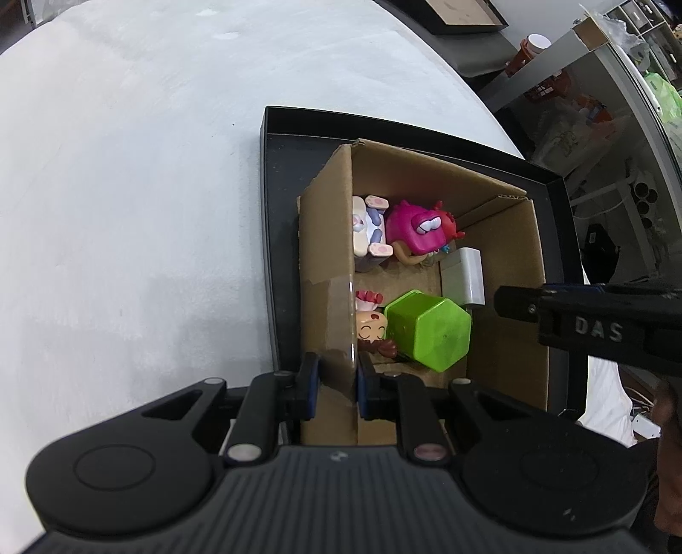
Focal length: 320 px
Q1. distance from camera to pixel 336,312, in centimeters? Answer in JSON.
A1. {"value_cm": 14.2}

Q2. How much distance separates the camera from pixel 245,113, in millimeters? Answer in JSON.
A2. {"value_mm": 245}

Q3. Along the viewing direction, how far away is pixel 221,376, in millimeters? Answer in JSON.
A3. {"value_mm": 201}

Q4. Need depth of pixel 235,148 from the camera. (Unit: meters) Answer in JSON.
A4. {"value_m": 0.236}

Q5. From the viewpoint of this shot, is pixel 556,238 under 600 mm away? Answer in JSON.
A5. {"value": true}

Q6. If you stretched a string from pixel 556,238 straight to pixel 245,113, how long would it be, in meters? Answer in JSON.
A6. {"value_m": 0.432}

